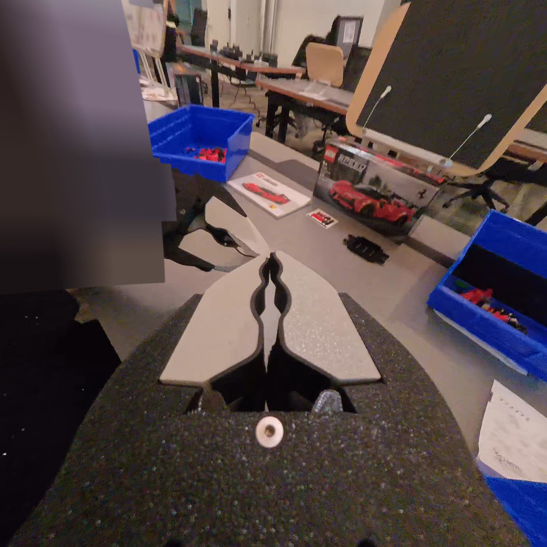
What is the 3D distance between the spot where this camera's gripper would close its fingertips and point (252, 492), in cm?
11.4

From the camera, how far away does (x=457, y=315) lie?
0.360 m

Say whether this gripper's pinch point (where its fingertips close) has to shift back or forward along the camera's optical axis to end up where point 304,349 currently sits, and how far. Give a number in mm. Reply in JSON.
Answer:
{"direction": "back", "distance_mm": 72}

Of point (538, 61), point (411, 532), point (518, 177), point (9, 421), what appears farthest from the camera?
point (518, 177)

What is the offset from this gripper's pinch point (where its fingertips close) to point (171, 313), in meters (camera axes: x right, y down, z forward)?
(-0.146, 0.067, 0.187)

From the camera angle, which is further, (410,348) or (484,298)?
(484,298)

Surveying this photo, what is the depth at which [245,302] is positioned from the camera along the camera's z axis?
0.298 feet

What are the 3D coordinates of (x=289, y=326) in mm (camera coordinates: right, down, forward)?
(5, 19, 80)

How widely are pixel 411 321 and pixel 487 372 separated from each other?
11.4 cm

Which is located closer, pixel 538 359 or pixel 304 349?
pixel 304 349

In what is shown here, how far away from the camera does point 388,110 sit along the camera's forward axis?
520 millimetres

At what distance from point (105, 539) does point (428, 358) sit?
40.1 cm

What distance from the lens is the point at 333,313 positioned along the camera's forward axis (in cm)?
8.5

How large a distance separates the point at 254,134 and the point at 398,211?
69.7 cm

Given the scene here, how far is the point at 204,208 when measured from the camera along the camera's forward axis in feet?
0.761

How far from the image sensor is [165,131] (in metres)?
0.618

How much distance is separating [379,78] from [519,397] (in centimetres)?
65.0

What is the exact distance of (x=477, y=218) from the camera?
2212 mm

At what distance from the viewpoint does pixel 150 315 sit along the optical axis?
0.323 metres

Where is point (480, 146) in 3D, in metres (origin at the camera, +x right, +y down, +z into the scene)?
(0.398, -0.243, 0.441)

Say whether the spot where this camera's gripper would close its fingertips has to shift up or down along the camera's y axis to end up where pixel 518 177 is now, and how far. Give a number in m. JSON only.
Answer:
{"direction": "up", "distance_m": 0.510}

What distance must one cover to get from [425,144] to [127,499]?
0.654m

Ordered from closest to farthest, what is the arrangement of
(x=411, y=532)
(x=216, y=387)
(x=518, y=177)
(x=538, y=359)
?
(x=411, y=532) → (x=216, y=387) → (x=538, y=359) → (x=518, y=177)

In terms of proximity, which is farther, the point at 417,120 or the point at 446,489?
the point at 417,120

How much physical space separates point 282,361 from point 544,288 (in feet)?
1.748

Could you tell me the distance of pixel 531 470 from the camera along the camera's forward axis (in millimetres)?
246

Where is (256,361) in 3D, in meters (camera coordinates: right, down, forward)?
(-0.005, 0.027, 0.070)
